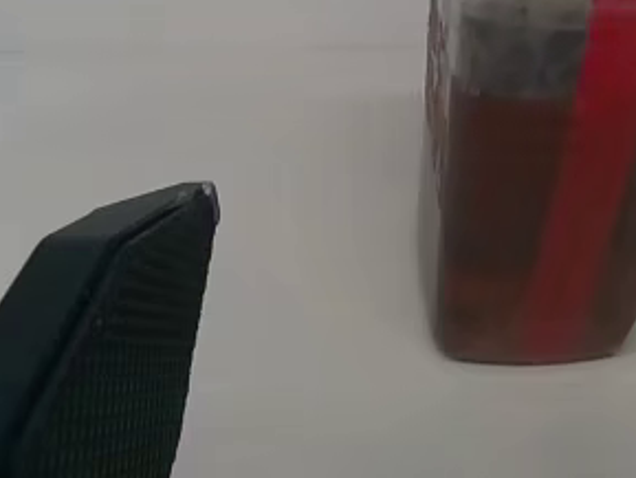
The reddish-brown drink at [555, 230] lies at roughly 14.5 centimetres from the camera.
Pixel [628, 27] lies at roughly 11.9 centimetres from the camera.
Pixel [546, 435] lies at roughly 16.0 centimetres from the camera.
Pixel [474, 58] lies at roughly 12.7 centimetres from the camera.
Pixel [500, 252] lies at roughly 14.9 centimetres from the camera.
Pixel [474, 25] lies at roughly 12.4 centimetres from the camera.
